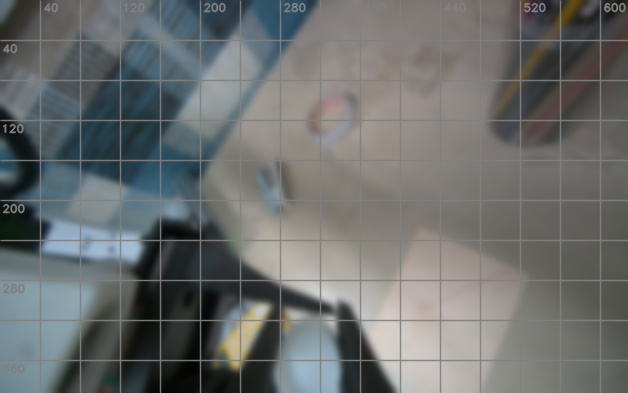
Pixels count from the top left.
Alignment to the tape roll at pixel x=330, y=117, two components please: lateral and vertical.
Right: 4.4 centimetres / up: 1.7 centimetres

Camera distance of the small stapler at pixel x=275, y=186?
Roughly 41.6 centimetres

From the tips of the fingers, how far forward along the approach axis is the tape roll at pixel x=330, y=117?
Roughly 38.6 centimetres

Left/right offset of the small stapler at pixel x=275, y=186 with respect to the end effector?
Left: 6.2 centimetres

